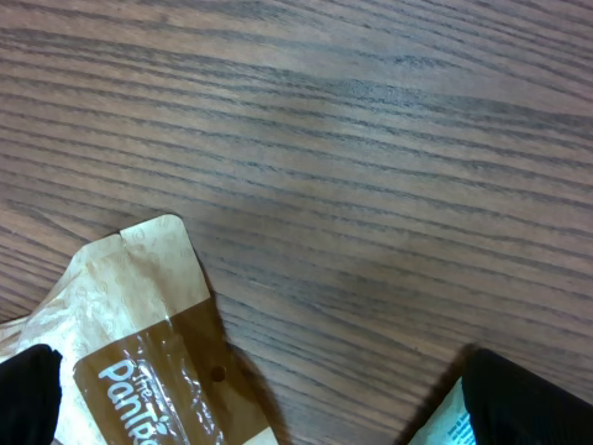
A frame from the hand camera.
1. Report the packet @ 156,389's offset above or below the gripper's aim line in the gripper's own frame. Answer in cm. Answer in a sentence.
The up/down move of the end effector in its own frame that lines it up with the packet @ 156,389 is 6.6 cm down.
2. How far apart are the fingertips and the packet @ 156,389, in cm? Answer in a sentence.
The packet @ 156,389 lies roughly 9.8 cm from the fingertips.
